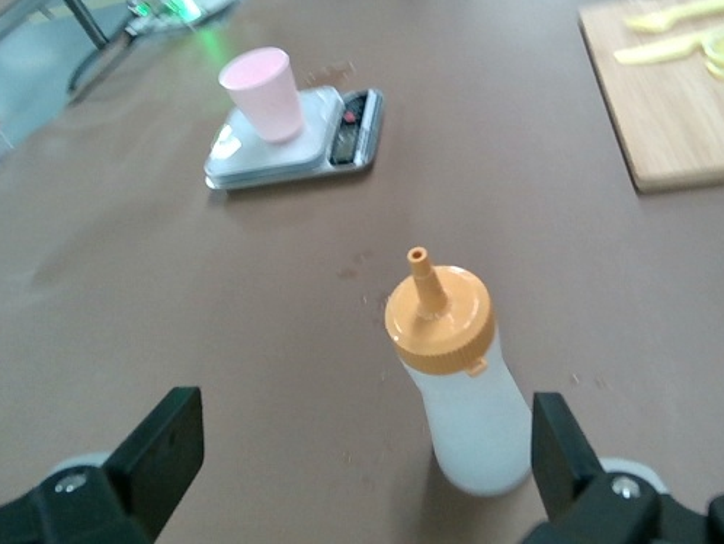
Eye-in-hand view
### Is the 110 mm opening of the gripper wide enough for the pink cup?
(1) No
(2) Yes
2

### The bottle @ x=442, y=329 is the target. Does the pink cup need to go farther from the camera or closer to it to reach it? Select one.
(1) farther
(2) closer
2

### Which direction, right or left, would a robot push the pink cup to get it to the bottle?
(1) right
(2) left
1

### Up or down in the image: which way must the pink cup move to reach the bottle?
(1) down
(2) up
1

